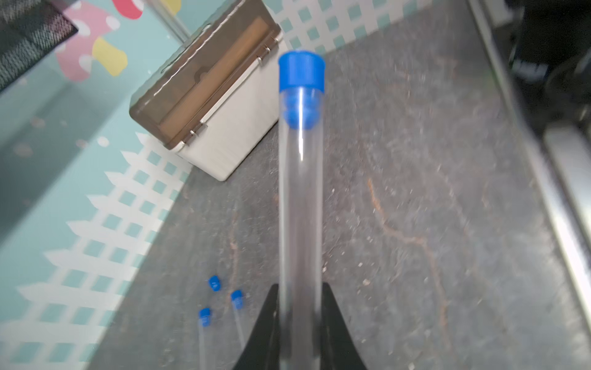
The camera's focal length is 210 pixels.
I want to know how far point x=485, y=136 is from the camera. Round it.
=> 26 cm
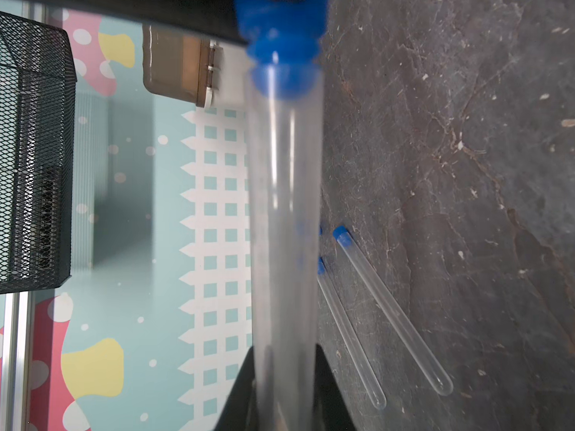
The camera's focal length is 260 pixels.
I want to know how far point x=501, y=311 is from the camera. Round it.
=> 16 cm
